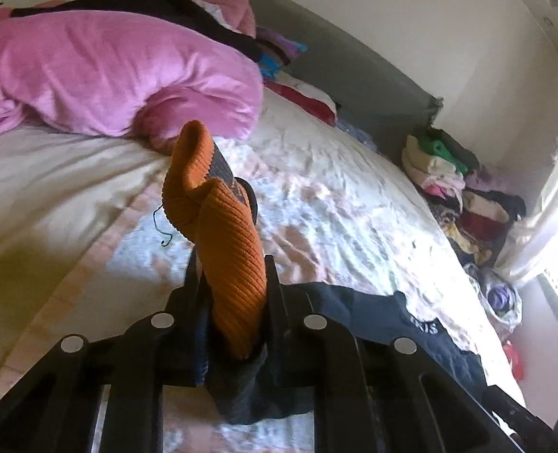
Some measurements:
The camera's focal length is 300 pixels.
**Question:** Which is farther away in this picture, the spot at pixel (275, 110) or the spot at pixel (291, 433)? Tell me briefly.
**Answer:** My answer is the spot at pixel (275, 110).

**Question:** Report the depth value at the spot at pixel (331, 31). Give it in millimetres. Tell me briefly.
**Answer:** The spot at pixel (331, 31) sits about 1692 mm away.

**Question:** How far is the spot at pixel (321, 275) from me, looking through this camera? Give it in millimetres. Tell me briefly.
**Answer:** 398 mm.

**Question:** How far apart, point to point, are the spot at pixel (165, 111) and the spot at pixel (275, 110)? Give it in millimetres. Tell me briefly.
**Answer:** Approximately 806 mm.

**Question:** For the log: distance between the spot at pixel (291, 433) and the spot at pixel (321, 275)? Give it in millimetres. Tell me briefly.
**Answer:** About 224 mm apart.

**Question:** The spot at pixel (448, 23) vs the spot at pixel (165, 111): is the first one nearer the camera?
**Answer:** no

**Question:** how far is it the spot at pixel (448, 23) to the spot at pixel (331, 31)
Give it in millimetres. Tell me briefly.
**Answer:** 1074 mm or so.

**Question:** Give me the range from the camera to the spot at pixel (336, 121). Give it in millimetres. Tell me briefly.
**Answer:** 1783 mm, roughly.

